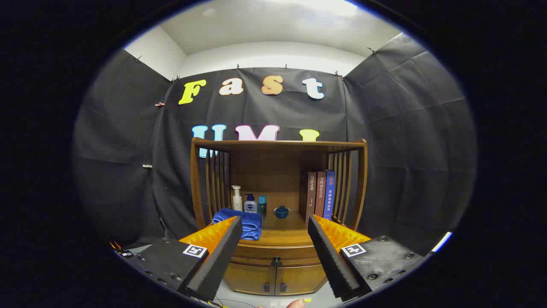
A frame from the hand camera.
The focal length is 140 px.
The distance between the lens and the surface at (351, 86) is 42.4 inches.
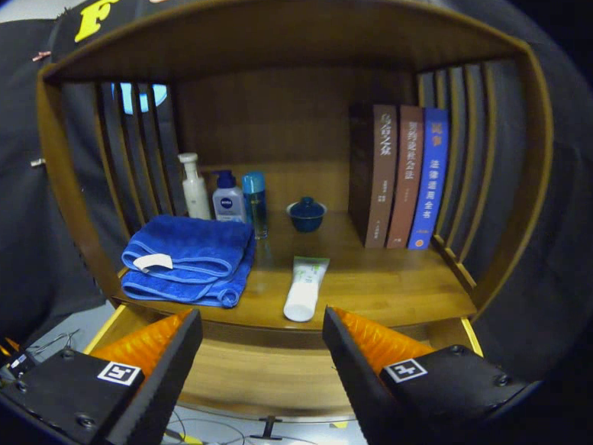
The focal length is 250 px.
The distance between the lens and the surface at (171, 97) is 17.0 inches.
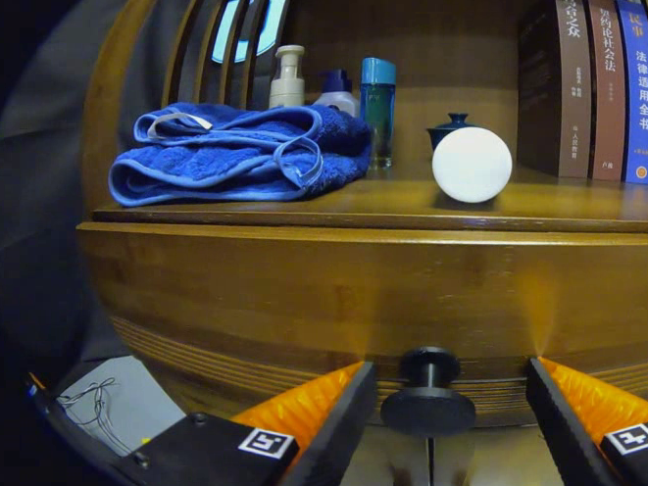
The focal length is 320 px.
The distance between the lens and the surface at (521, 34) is 11.9 inches.
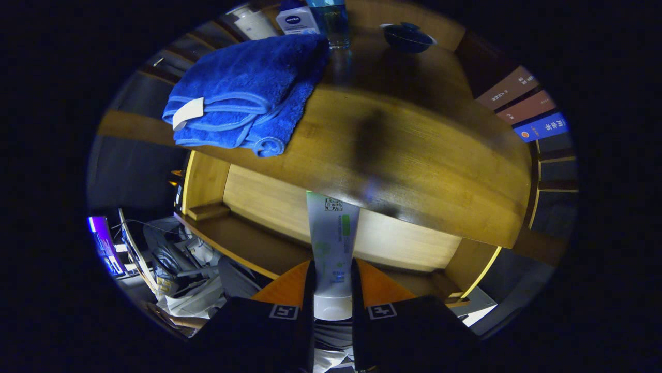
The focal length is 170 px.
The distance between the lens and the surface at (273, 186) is 10.9 inches.
